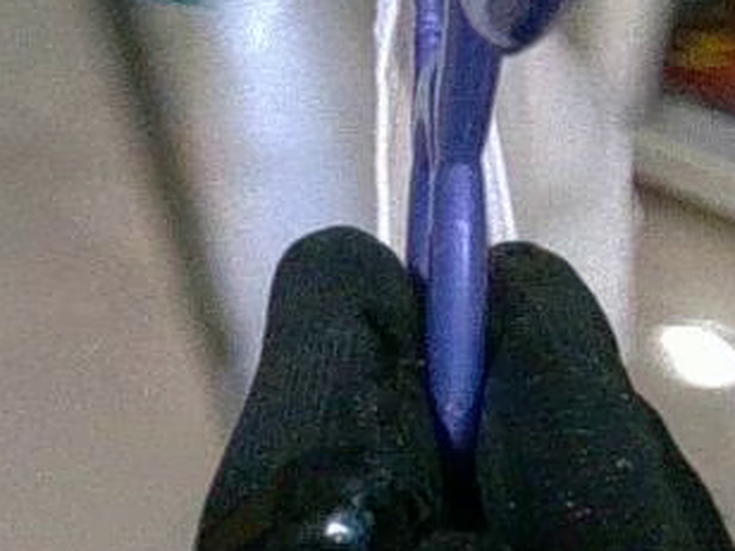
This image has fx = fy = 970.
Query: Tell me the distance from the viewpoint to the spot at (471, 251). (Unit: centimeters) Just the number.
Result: 7.9
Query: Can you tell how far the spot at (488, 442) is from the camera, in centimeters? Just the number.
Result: 7.2
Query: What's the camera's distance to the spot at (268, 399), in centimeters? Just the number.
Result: 7.0
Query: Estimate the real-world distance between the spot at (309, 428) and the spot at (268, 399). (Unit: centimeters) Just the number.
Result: 0.5
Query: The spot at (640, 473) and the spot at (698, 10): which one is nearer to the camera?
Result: spot at (640, 473)
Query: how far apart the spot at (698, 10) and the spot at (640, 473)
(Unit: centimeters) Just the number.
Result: 102.8
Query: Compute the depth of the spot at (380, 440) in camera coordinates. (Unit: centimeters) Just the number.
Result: 6.6
